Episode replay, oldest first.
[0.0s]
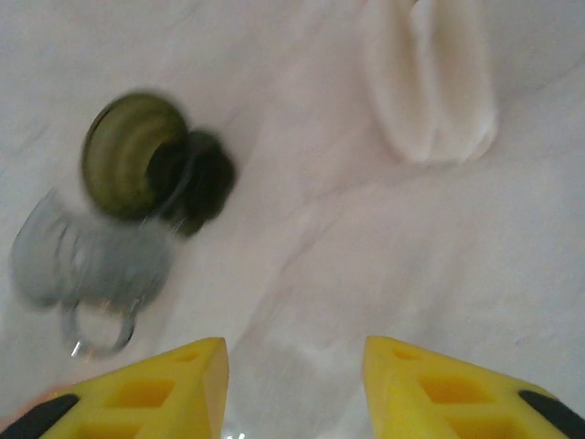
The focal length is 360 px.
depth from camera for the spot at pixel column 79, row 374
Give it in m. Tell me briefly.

Looks like 0.370 meters.

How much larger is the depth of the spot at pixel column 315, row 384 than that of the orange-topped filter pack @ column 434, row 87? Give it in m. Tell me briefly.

Approximately 0.084 meters.

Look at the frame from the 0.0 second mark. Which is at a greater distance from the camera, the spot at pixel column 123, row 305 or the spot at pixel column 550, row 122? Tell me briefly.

The spot at pixel column 123, row 305 is deeper.

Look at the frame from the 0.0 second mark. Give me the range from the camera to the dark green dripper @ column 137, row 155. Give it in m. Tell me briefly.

The depth is 0.313 meters.

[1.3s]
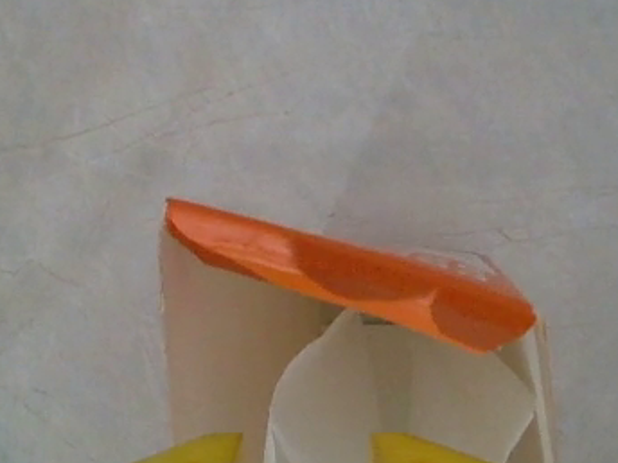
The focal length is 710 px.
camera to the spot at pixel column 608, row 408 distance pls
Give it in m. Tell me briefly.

Approximately 0.222 meters.

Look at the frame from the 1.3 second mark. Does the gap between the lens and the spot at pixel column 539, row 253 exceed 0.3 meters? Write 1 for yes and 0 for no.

0

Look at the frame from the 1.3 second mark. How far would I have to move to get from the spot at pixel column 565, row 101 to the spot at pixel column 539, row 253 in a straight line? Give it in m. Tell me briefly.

That's roughly 0.050 meters.

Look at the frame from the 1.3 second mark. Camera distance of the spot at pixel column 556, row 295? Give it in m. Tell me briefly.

I'd say 0.224 meters.

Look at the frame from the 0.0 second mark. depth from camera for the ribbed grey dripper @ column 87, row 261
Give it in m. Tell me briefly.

Somewhere near 0.289 meters.

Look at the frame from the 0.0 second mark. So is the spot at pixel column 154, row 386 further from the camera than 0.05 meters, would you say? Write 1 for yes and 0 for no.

1

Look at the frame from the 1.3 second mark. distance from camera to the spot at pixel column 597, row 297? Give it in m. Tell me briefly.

It's 0.224 meters away.

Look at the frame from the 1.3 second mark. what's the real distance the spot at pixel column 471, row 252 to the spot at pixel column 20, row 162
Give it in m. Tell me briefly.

I'd say 0.148 meters.

